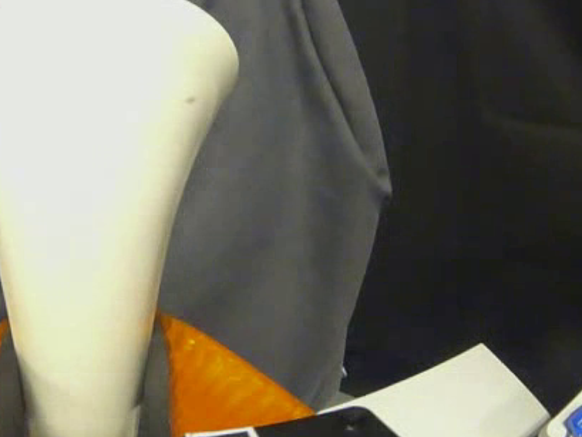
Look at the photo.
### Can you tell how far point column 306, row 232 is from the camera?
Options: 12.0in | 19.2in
12.0in

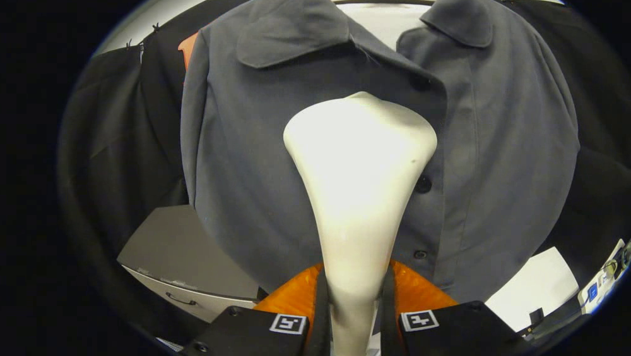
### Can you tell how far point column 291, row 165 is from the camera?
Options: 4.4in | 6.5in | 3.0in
6.5in

